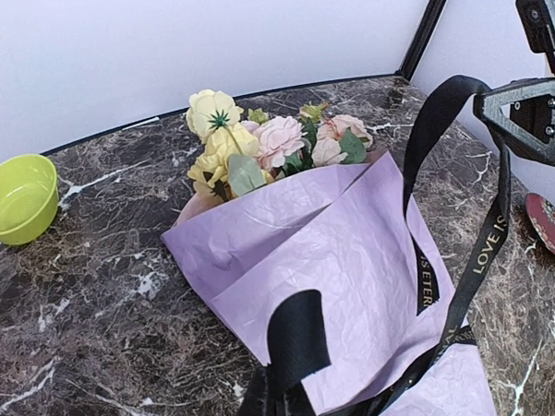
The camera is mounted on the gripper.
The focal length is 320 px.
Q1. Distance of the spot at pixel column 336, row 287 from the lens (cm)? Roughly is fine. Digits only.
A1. 25

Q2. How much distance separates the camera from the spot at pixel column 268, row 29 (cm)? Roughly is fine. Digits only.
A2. 46

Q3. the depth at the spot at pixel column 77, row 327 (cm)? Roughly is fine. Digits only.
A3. 24

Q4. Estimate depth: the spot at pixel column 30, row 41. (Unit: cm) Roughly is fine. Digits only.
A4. 26

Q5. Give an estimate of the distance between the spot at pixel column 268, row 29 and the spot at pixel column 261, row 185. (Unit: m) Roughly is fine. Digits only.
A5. 0.33

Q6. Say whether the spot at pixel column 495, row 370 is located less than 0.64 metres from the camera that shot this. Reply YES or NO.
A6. YES.

